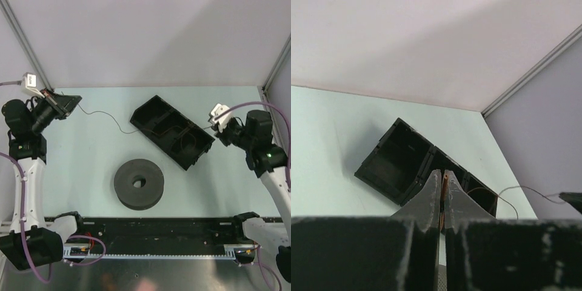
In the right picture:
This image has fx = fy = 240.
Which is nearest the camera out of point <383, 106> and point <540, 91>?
Closer: point <383, 106>
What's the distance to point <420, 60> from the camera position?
About 26.3 inches from the camera.
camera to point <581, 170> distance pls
Point <581, 170> sits about 33.3 inches away.
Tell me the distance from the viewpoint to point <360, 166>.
Looks like 19.9 inches.
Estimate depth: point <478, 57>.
Close to 29.8 inches.
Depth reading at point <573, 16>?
The depth is 30.1 inches.
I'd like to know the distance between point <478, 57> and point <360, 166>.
~19.9 inches
